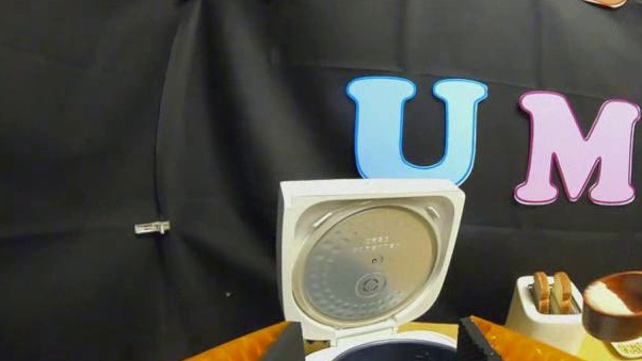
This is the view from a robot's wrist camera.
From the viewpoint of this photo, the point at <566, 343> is 15.2 in away.
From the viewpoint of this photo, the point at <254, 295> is 34.9 in away.
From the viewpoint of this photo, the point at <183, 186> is 34.4 in away.
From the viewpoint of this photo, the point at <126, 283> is 28.6 in away.
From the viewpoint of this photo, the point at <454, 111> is 28.4 in away.
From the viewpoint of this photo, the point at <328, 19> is 30.5 in away.
